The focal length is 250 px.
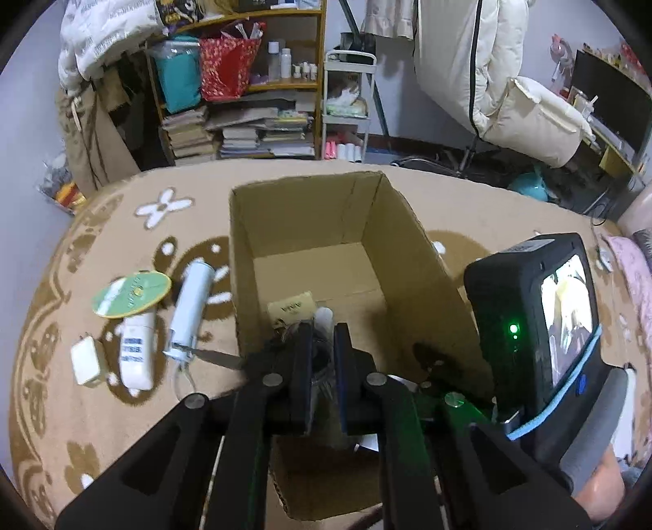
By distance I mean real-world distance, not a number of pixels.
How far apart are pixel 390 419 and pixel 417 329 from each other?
17.1 centimetres

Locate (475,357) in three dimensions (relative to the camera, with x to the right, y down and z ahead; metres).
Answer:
(0.105, 0.063, 0.142)

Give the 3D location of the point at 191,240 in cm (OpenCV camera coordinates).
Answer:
(-17.6, -3.5, 30.5)

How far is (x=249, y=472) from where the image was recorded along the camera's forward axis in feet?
0.136

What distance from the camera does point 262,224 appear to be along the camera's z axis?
0.806 ft

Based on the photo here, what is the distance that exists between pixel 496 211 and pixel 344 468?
19.08 inches

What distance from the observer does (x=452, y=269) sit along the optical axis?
0.307 metres

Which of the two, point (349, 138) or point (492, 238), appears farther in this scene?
point (349, 138)

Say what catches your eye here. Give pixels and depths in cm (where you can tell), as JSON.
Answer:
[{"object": "blanket", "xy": [102, 408]}, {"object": "open cardboard box", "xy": [412, 261], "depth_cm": 21.0}, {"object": "round green disc", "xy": [131, 294], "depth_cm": 22.6}, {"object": "pale cylindrical bottle", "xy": [190, 310], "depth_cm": 23.3}, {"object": "crowded bookshelf", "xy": [245, 82], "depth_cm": 70.4}, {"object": "cream padded coat", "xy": [489, 69]}]

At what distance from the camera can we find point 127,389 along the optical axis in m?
0.190

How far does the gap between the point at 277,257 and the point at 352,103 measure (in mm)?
892

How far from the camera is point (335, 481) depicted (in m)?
0.162

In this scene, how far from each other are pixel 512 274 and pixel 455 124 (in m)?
1.517

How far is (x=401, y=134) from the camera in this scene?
1230 millimetres

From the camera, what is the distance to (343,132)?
1106 mm

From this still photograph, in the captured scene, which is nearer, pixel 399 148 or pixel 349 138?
pixel 349 138

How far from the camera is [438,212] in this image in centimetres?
37.4

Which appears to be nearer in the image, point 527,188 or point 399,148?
point 527,188
